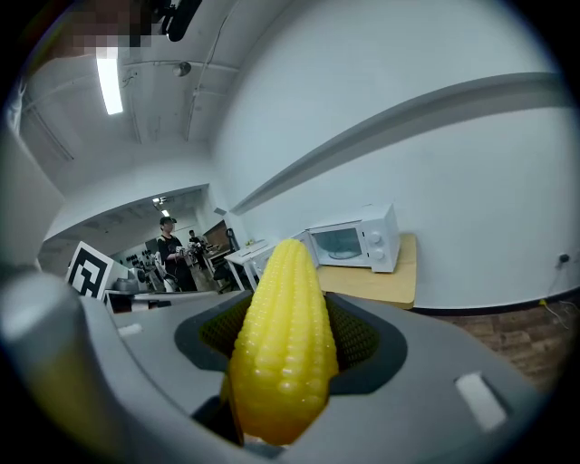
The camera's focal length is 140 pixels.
Query: Who's farther from the camera here, the surface at (258, 327) or the surface at (187, 237)? Answer in JSON.
Result: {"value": "surface at (187, 237)"}
Query: Who's farther from the camera here, the surface at (410, 249) or the surface at (346, 148)? Answer in JSON.
Result: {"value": "surface at (346, 148)"}
Query: Who's farther from the camera here, the surface at (246, 204) or the surface at (266, 134)? Answer in JSON.
Result: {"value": "surface at (246, 204)"}
Query: What's the length of the vector from the surface at (346, 148) to the surface at (187, 237)? [m] Answer in JSON.
Result: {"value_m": 6.47}
Query: Depth of the surface at (217, 131) from the viewer? [m] Answer in JSON.
Result: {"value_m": 2.10}
Query: Using depth, how far is the surface at (266, 134) from the surface at (246, 204)? [m] Answer in JSON.
Result: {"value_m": 1.34}
Query: Judging from the image, how far is the surface at (217, 131) from the surface at (410, 249)? [m] Answer in JSON.
Result: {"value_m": 3.21}
